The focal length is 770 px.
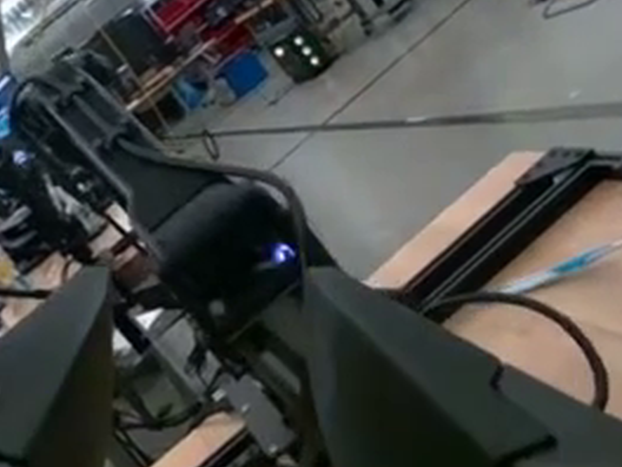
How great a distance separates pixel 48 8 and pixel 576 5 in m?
3.221

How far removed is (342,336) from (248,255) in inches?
13.89

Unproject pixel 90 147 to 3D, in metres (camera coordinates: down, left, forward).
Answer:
(-0.057, 0.146, 0.491)

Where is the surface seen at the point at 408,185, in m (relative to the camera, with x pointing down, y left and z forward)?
(-0.219, -0.406, 3.512)

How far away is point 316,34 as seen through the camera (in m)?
5.698

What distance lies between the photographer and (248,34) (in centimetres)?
557.6

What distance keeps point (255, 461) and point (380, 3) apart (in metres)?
5.361

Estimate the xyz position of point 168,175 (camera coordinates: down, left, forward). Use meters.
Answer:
(-0.035, 0.088, 0.463)

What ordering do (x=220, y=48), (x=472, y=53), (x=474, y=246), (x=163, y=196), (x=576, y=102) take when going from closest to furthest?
(x=163, y=196) < (x=474, y=246) < (x=576, y=102) < (x=472, y=53) < (x=220, y=48)

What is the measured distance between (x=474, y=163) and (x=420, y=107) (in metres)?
1.073

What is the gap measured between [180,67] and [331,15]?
3.847 feet

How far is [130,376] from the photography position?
3.257m

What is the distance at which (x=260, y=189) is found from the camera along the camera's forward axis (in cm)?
44.7

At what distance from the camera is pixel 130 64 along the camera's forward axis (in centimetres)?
526.9

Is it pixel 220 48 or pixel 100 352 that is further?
pixel 220 48

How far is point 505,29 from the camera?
14.804 feet

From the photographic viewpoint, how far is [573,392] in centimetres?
60.8

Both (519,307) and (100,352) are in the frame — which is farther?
(519,307)

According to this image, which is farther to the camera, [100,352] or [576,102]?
[576,102]

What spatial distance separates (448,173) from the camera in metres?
3.364

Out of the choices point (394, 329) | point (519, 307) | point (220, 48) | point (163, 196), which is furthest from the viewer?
point (220, 48)

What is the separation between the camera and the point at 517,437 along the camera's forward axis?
6.8 cm

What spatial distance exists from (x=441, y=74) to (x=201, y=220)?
434.3 cm
